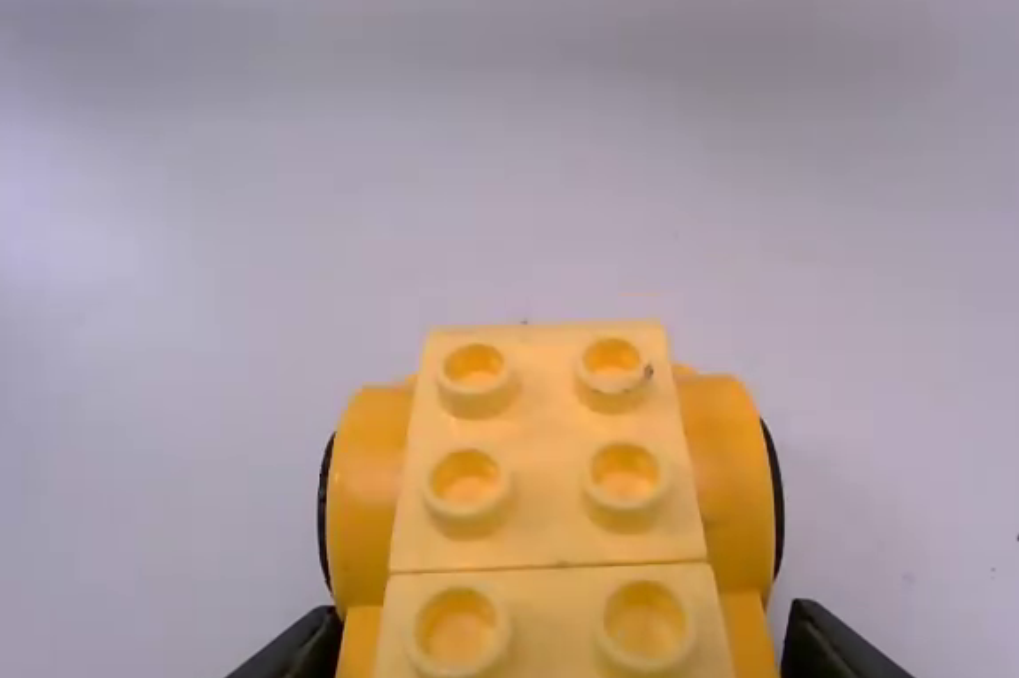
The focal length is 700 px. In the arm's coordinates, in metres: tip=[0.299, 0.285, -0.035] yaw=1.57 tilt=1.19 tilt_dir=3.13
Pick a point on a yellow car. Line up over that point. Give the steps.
Yellow car: at (552, 531)
Going straight down, the gripper lands at: (568, 645)
Error right in the image ≈ -0.002 m
Error up in the image ≈ -0.002 m
Image right, in the arm's axes = (cos(yaw), sin(yaw)) = (cos(1.57), sin(1.57)) = (0.001, 1.000)
Image up, in the arm's axes = (-sin(yaw), cos(yaw)) = (-1.000, 0.001)
Move = error right × image right + error up × image up = -0.002 × (0.001, 1.000) + (-0.002) × (-1.000, 0.001) = (0.002, -0.002) m
Target = tip + move = (0.299, 0.285) + (0.002, -0.002) = (0.301, 0.283) m
Length of the move = √(0.002² + (-0.002)²) = 0.003 m
Lined up to begin with (within 0.02 m)? 0.003 < 0.02, so yes
